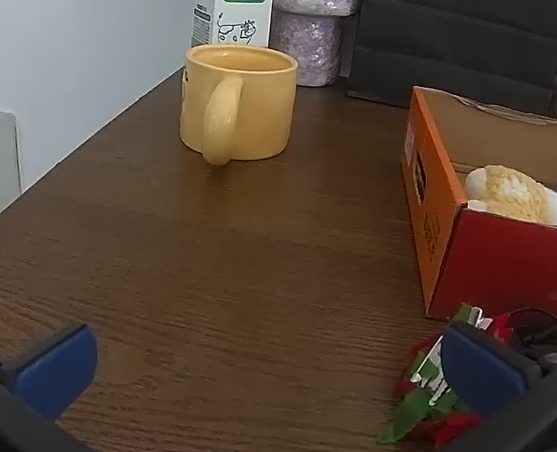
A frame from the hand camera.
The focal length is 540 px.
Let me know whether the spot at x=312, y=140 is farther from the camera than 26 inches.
no
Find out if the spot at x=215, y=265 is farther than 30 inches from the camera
no
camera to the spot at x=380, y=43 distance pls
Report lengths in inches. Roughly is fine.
approximately 24 inches
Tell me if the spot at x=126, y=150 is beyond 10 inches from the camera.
yes
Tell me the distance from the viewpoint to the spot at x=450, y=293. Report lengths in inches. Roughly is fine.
approximately 11 inches
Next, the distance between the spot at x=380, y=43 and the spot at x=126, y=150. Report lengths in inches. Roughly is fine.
approximately 13 inches
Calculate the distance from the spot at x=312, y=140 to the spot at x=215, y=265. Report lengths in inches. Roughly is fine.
approximately 9 inches
